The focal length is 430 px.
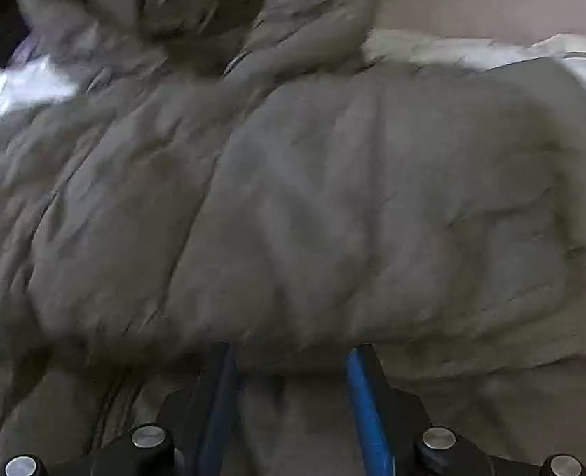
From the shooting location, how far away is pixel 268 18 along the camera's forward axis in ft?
0.995

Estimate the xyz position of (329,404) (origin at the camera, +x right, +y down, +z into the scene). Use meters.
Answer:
(0.013, 0.060, 0.146)

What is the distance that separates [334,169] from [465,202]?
0.171 feet

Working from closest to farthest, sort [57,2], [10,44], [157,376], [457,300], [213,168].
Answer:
[457,300] → [157,376] → [213,168] → [57,2] → [10,44]

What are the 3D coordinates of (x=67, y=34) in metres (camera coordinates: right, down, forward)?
(-0.186, -0.169, 0.293)

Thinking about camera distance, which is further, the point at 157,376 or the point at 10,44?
the point at 10,44

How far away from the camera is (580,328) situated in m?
0.133

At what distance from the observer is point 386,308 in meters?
0.137

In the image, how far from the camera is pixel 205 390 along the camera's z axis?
91 millimetres

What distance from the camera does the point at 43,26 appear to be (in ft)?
0.941

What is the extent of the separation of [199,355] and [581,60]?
450 mm

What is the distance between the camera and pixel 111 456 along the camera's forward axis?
0.066m

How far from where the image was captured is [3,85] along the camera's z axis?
1.355ft

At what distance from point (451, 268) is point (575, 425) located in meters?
0.077

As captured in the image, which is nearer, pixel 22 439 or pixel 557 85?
pixel 22 439

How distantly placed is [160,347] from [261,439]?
0.166ft

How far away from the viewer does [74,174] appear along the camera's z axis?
7.32 inches

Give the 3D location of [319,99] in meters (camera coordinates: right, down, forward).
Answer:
(0.013, -0.065, 0.195)

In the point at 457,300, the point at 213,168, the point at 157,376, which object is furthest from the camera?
the point at 213,168

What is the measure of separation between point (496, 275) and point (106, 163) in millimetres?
173

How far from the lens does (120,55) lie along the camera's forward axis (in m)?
0.311

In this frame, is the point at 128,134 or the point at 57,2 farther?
the point at 57,2
